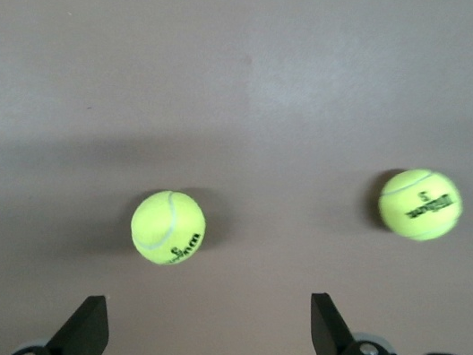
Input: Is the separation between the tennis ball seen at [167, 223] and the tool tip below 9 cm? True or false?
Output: False.
